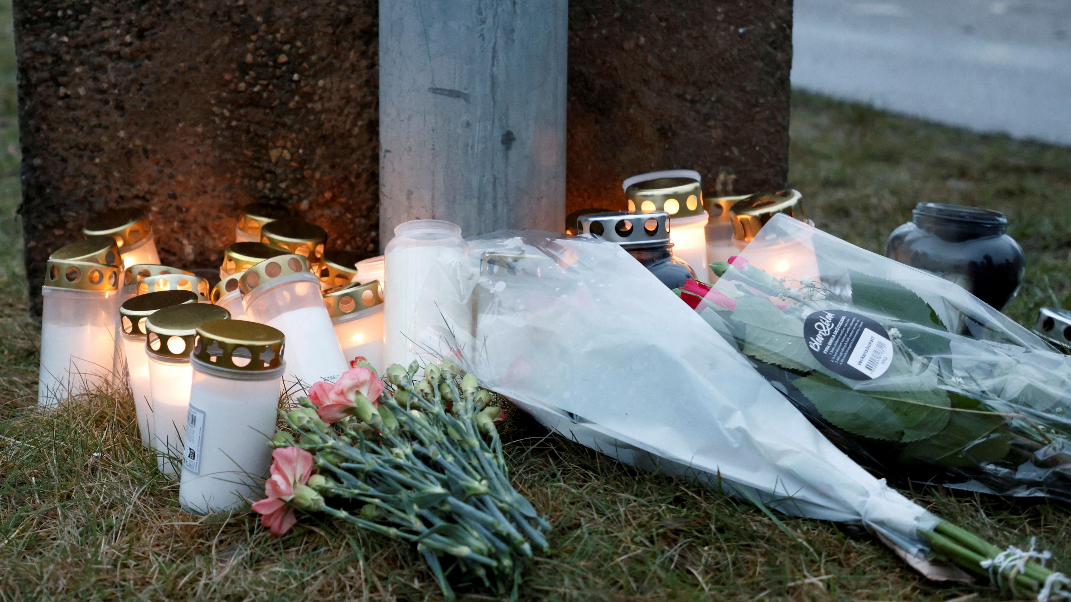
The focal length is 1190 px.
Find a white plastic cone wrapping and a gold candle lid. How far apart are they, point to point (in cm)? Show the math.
White plastic cone wrapping: pixel (642, 377), depth ≈ 104.6 cm
Gold candle lid: pixel (239, 345), depth ≈ 100.1 cm
Gap across the image ≈ 34.3 cm
Depth gap = 104.6 − 100.1 = 4.5 cm
Distance = √(gap across the image² + depth gap²) = √(34.3² + 4.5²) = 34.6 cm
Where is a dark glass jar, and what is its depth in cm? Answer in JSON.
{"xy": [962, 250], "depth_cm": 131.5}
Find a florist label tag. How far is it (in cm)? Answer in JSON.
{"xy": [848, 344], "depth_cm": 105.8}
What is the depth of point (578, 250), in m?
1.157
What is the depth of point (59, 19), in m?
1.425
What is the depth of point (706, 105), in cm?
153.9
